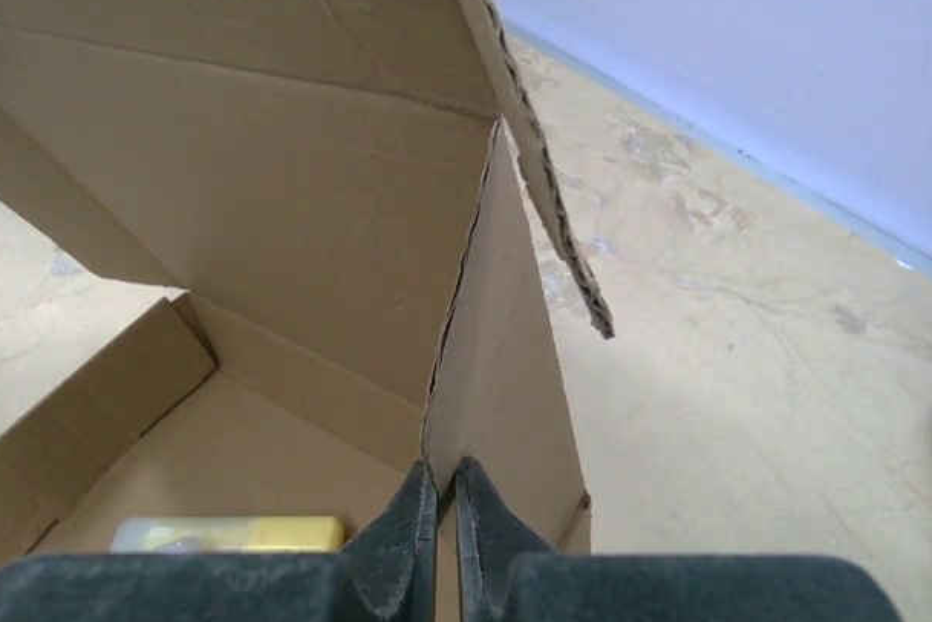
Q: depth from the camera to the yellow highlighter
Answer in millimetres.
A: Roughly 321 millimeters from the viewpoint.
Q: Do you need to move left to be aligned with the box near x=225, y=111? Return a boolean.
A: True
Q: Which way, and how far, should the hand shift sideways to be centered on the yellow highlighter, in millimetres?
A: Maybe 90 millimeters to the left.
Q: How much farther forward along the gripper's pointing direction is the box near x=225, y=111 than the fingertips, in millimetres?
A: The box near x=225, y=111 is 79 millimeters ahead.
